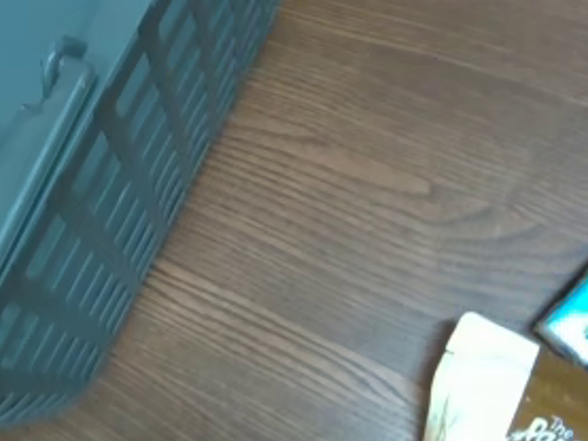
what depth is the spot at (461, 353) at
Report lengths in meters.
0.400 m.
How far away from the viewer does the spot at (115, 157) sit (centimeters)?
26.3 cm.
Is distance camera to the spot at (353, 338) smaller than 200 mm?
No.
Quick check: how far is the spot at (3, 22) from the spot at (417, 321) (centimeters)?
36.4 cm.
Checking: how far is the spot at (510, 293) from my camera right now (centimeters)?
45.0 cm.
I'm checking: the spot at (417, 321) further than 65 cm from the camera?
No.
